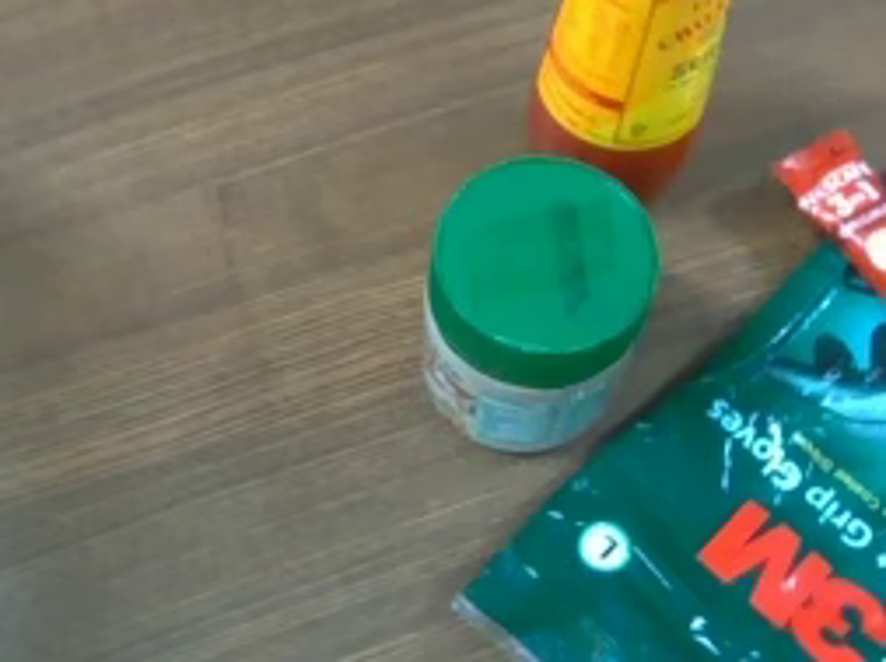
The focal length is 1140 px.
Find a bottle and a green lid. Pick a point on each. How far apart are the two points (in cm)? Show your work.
Bottle: pixel (625, 71), depth ~ 35.8 cm
Green lid: pixel (548, 257), depth ~ 32.7 cm
Difference in the image plane ~ 6.6 cm
Depth difference = 35.8 - 32.7 = 3.1 cm
Total distance = sqrt(difference in the image plane**2 + depth difference**2) = sqrt(6.6**2 + 3.1**2) = 7.3 cm
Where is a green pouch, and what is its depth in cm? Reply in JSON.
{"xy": [796, 544], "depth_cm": 35.8}
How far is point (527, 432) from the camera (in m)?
0.36
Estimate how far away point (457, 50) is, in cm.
46.5
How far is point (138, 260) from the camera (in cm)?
42.2
